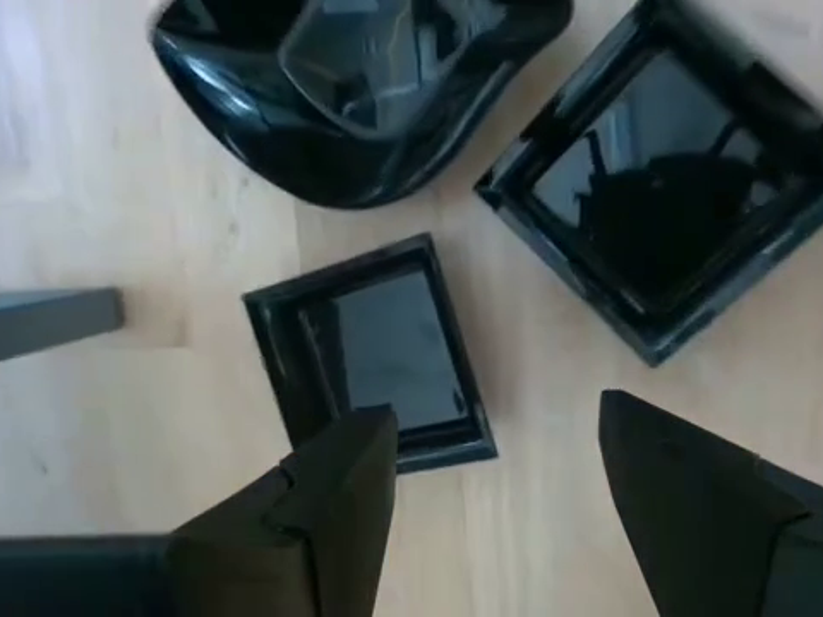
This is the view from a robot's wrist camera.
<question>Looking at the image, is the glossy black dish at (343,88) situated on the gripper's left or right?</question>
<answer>left</answer>
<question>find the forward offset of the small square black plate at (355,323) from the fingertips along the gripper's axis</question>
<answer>2.6 inches</answer>
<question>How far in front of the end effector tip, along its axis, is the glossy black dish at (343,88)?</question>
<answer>2.6 inches</answer>
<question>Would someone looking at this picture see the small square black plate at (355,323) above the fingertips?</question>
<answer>yes</answer>
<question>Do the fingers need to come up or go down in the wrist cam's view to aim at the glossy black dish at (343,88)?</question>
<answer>up</answer>
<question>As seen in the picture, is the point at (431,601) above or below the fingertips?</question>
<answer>below</answer>
